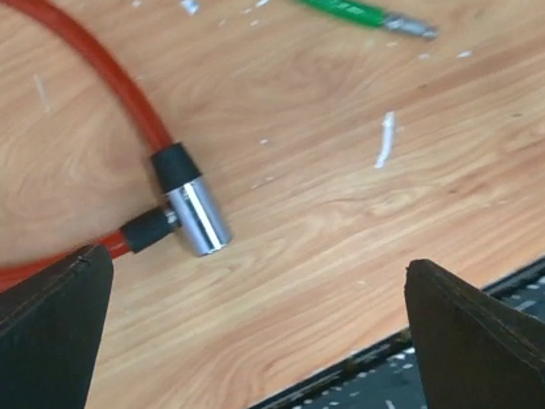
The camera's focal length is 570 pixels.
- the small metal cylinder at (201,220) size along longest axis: 4 cm.
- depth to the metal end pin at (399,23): 32 cm.
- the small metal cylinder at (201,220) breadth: 2 cm.
